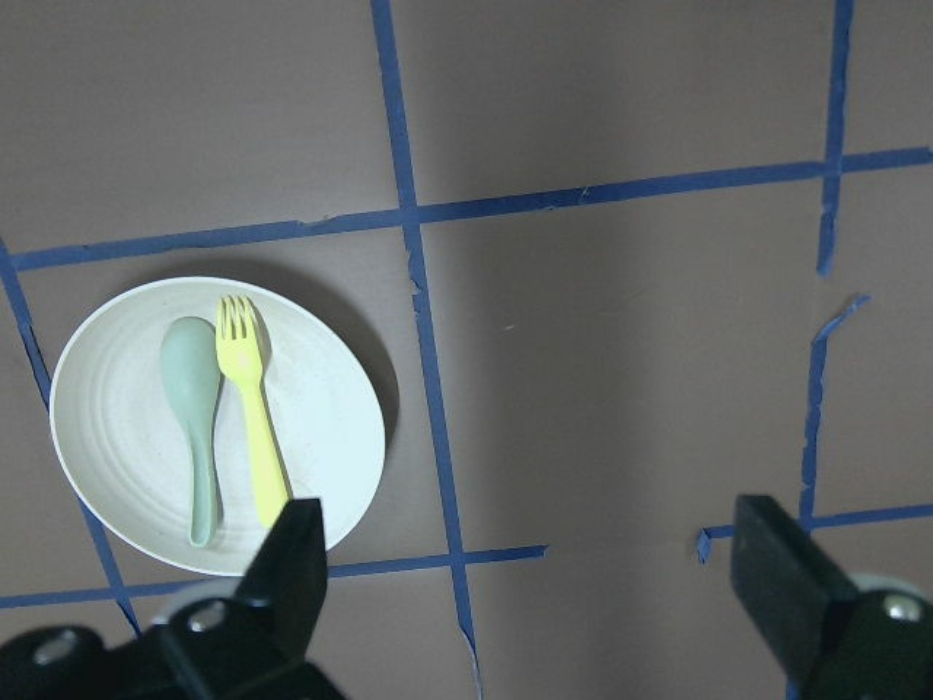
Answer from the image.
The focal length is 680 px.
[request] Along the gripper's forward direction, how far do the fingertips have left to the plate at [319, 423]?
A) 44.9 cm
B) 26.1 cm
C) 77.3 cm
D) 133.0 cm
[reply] B
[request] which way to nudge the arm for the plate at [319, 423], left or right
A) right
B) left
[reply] B
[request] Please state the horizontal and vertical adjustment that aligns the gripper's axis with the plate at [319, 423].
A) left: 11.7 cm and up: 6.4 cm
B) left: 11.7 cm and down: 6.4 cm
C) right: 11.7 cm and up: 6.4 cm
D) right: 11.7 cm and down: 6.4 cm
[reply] B
